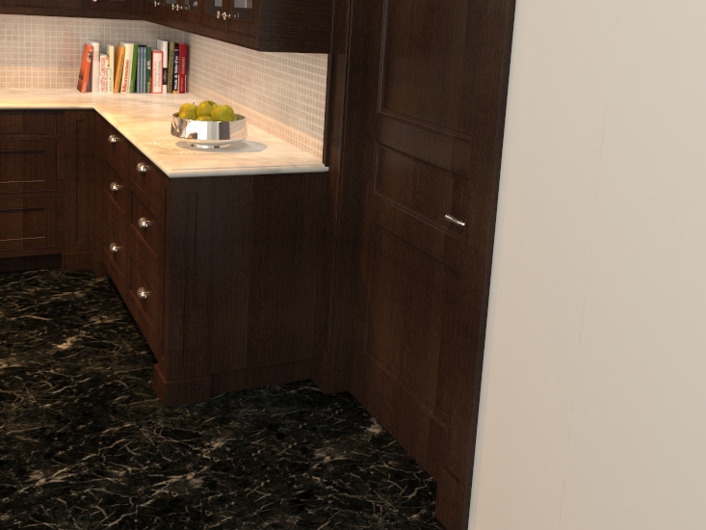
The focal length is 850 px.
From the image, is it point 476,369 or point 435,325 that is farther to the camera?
point 435,325

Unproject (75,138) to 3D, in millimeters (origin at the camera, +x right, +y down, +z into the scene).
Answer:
(-1461, -670, 4520)

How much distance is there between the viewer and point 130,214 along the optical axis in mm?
3840

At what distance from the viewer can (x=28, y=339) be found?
3.85 m

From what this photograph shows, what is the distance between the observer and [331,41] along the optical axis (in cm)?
316

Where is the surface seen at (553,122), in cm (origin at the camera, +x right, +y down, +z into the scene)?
(50, -35, 206)

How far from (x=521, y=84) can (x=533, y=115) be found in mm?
95

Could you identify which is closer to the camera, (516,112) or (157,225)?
(516,112)

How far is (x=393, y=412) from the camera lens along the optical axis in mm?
3176

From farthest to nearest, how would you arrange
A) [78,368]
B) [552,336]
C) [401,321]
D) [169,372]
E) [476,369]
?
[78,368] → [169,372] → [401,321] → [476,369] → [552,336]

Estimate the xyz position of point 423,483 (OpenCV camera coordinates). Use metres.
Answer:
(0.24, 0.71, 2.92)

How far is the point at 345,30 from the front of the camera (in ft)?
10.1

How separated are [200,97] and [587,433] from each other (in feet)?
11.4

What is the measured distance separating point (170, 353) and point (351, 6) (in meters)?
1.45

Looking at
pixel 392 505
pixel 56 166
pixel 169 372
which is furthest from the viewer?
pixel 56 166

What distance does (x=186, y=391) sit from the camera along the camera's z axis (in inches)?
132

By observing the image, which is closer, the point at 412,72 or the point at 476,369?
the point at 476,369

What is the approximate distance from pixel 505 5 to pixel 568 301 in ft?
2.56

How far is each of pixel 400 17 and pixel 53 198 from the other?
2476mm

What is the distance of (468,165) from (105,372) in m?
1.84

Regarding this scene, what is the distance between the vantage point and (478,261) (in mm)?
2417

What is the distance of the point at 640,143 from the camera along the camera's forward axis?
180cm

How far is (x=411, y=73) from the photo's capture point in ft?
9.39
